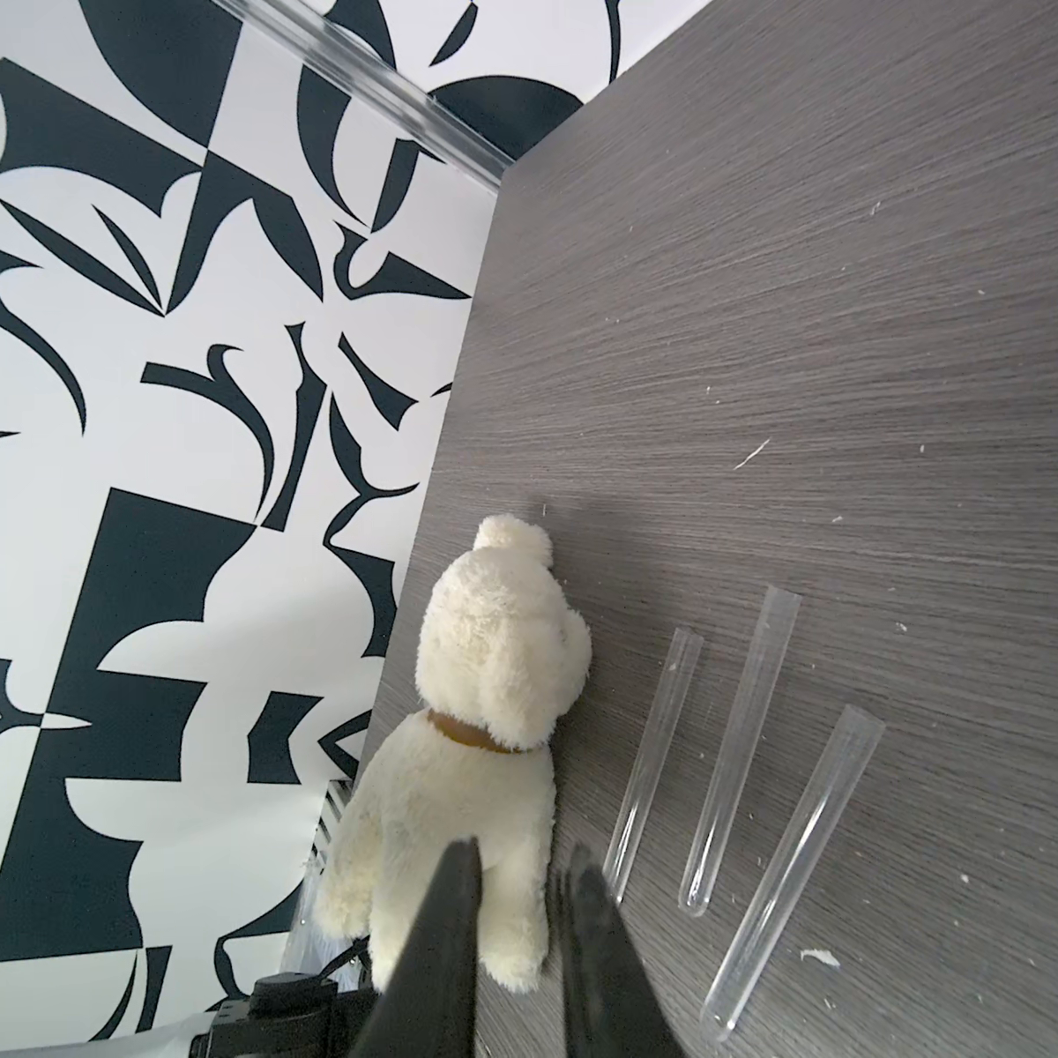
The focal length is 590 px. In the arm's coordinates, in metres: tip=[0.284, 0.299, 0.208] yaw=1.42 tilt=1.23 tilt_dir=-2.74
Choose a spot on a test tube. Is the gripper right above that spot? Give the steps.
Test tube: at (772, 633)
Where the gripper would land: (1034, 871)
Offset right in the picture ≈ -0.078 m
Offset up in the picture ≈ 0.094 m
Picture right, in the arm's axes = (cos(yaw), sin(yaw)) = (cos(1.42), sin(1.42)) = (0.150, 0.989)
Picture up, in the arm's axes = (-sin(yaw), cos(yaw)) = (-0.989, 0.150)
Move = offset right · picture right + offset up · picture up = -0.078 · (0.150, 0.989) + 0.094 · (-0.989, 0.150) = (-0.105, -0.063) m
Target = tip + move = (0.284, 0.299) + (-0.105, -0.063) = (0.179, 0.236) m
Distance to move = √((-0.105)² + (-0.063)²) = 0.122 m
Lined up (within 0.02 m)? 0.122 ≥ 0.02, so no
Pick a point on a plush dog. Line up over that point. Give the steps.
Plush dog: at (460, 769)
Where the gripper would land: (1034, 871)
Offset right in the picture ≈ -0.230 m
Offset up in the picture ≈ 0.043 m
Picture right, in the arm's axes = (cos(yaw), sin(yaw)) = (cos(1.42), sin(1.42)) = (0.150, 0.989)
Picture up, in the arm's axes = (-sin(yaw), cos(yaw)) = (-0.989, 0.150)
Move = offset right · picture right + offset up · picture up = -0.230 · (0.150, 0.989) + 0.043 · (-0.989, 0.150) = (-0.077, -0.221) m
Target = tip + move = (0.284, 0.299) + (-0.077, -0.221) = (0.207, 0.078) m
Distance to move = √((-0.077)² + (-0.221)²) = 0.234 m
Lined up before moving (within 0.02 m)? 0.234 ≥ 0.02, so no
